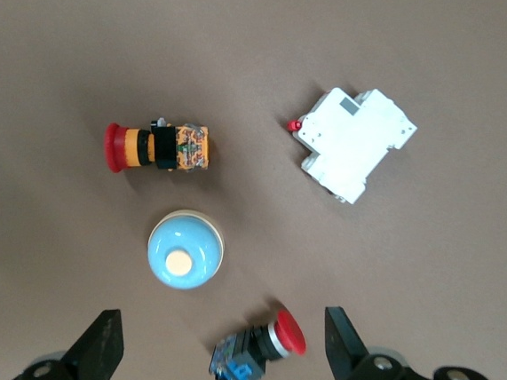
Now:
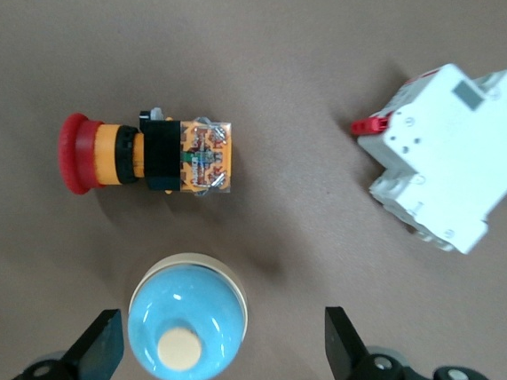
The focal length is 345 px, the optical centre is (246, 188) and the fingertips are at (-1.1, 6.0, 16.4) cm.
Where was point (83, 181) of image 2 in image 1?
[118, 165]
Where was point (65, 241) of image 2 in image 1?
[106, 203]
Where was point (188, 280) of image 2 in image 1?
[184, 224]
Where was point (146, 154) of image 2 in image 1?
[155, 147]
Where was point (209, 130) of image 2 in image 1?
[193, 131]
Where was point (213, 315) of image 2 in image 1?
[200, 245]
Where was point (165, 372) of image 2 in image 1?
[171, 278]
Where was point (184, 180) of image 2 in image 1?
[179, 162]
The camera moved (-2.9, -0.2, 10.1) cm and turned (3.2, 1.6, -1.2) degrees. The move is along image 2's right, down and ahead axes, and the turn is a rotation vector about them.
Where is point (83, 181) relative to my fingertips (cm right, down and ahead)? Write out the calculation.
In image 1: (118, 165)
Lens distortion: small
With the camera's turn undone = (118, 165) rotated by (-3.2, -1.6, 1.2) degrees = (108, 181)
Disparity in x = 108 − 83 = 25 px
Pixels from centre = 108 − 246 = -138 px
Depth = (focal length × move right − pixels from centre × move ahead) ÷ disparity = (345 × (-2.9) − (-138) × 10.1) ÷ 25 = (-1000.5 − (-1393.8)) ÷ 25 = 393.3 ÷ 25 = 15.7 cm
Right of the camera = (x − centre x) × depth ÷ focal length = (83 − 246) × 15.7 ÷ 345 = -7.4 cm
Down from the camera = (y − centre y) × depth ÷ focal length = (181 − 188) × 15.7 ÷ 345 = -0.3 cm
Offset = (right, down, depth) − fingertips = (-7.4, -0.3, 15.7) − (-1.1, 6.0, 16.4) = (-6.3, -6.3, -0.7) cm
Between the fingers? no
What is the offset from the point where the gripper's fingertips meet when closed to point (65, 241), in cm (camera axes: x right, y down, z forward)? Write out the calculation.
In image 1: (106, 203)
Lens distortion: small
With the camera's turn undone = (106, 203) rotated by (-3.2, -1.6, 1.2) degrees = (94, 220)
Disparity in x = 94 − 65 = 29 px
Pixels from centre = 94 − 246 = -152 px
Depth = (focal length × move right − pixels from centre × move ahead) ÷ disparity = (345 × (-2.9) − (-152) × 10.1) ÷ 29 = (-1000.5 − (-1535.2)) ÷ 29 = 534.7 ÷ 29 = 18.4 cm
Right of the camera = (x − centre x) × depth ÷ focal length = (65 − 246) × 18.4 ÷ 345 = -9.7 cm
Down from the camera = (y − centre y) × depth ÷ focal length = (241 − 188) × 18.4 ÷ 345 = 2.8 cm
Offset = (right, down, depth) − fingertips = (-9.7, 2.8, 18.4) − (-1.1, 6.0, 16.4) = (-8.6, -3.2, 2.0) cm
Between the fingers? no
